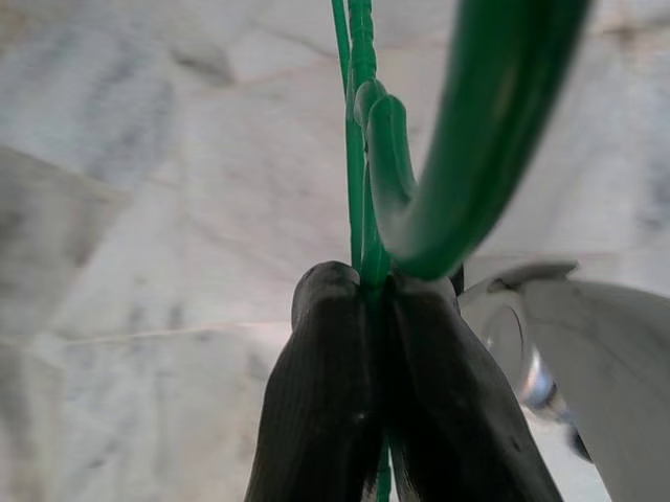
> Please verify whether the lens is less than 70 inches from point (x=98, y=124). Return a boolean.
true
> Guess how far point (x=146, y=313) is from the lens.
about 29.3 inches
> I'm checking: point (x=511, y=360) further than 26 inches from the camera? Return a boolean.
false
